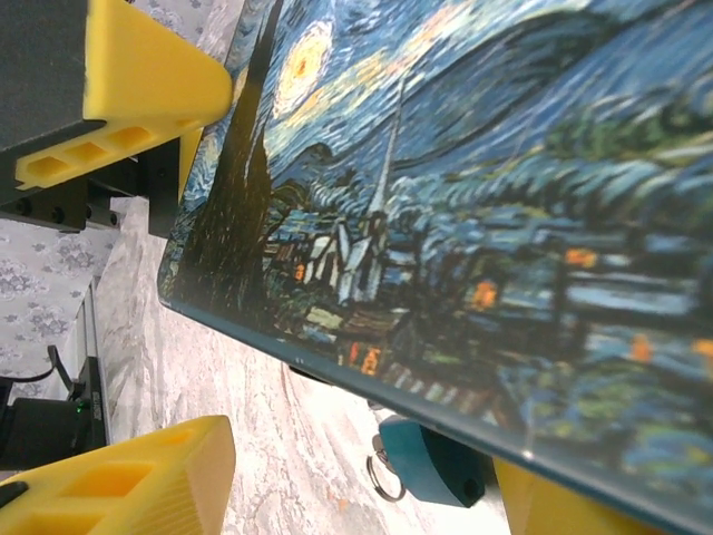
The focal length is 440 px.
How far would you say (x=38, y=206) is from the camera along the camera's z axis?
0.154 meters

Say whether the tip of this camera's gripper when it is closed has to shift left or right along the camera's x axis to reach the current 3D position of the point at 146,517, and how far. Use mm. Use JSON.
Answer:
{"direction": "left", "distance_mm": 30}

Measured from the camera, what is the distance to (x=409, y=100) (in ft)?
0.200

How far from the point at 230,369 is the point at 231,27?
1.279 feet

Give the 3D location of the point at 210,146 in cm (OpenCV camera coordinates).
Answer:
(-4.5, -3.7, 13.1)

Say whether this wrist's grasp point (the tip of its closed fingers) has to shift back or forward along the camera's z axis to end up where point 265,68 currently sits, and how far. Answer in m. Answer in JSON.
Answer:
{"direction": "forward", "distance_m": 0.020}

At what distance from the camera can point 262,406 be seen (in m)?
0.209

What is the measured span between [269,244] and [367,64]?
3.7 cm

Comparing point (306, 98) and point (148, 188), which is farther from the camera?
point (148, 188)

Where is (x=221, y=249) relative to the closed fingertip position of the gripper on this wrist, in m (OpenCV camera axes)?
(-0.033, -0.040, 0.009)

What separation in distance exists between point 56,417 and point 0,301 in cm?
34.2

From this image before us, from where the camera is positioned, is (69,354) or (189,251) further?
(69,354)

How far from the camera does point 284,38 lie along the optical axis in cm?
10.9

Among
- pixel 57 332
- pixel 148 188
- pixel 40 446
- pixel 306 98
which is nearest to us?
pixel 306 98

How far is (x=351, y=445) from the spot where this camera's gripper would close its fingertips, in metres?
0.071

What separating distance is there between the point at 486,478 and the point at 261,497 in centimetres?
11.6

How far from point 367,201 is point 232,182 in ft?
0.191

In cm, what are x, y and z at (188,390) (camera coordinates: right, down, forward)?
(-10.8, 7.9, 27.7)

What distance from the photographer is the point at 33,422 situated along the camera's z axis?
0.376m

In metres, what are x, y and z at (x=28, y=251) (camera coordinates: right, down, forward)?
(-0.467, -0.024, 0.610)

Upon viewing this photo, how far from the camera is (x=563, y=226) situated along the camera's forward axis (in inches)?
1.49

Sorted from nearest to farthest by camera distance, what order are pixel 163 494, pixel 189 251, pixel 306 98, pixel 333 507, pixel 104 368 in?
pixel 163 494 < pixel 306 98 < pixel 189 251 < pixel 333 507 < pixel 104 368

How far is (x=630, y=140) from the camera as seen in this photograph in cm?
3.6

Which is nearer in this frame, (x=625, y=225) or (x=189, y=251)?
(x=625, y=225)

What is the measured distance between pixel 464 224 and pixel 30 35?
4.84 inches

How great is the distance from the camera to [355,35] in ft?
0.263

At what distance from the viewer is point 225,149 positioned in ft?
0.390
